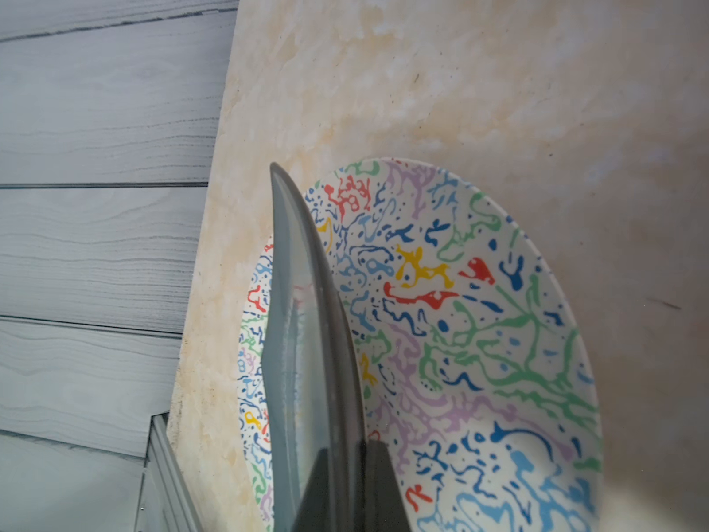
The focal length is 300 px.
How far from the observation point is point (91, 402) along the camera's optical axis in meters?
0.411

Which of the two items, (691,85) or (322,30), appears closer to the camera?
(691,85)

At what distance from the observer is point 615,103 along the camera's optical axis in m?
0.105

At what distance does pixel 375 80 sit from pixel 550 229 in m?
0.129

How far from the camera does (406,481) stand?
4.99 inches

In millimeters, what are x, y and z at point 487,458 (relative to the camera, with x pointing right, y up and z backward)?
(48, -65, -108)

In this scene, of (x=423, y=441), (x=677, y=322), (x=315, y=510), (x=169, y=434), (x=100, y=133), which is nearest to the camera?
(x=315, y=510)

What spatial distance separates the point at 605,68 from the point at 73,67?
0.473m

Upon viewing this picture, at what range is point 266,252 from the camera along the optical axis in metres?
0.229

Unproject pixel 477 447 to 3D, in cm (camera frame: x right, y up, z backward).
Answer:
(4.6, -6.3, -11.1)

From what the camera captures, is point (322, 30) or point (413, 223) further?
point (322, 30)

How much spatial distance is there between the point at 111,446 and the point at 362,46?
1.979ft

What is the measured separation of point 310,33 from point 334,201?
0.482 feet

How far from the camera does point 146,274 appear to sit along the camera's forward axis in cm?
39.3

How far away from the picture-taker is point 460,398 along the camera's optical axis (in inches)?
4.61

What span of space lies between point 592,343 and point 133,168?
461 mm

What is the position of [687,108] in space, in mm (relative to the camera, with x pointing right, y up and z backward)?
(96, 42, -94)

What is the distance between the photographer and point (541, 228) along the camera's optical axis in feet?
0.376

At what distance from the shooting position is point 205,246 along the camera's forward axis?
1.129 feet

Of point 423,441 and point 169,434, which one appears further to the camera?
point 169,434

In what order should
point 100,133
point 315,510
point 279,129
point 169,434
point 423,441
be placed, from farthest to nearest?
point 169,434, point 100,133, point 279,129, point 423,441, point 315,510

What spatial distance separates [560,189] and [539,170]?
1.1cm

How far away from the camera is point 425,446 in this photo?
12.4 centimetres
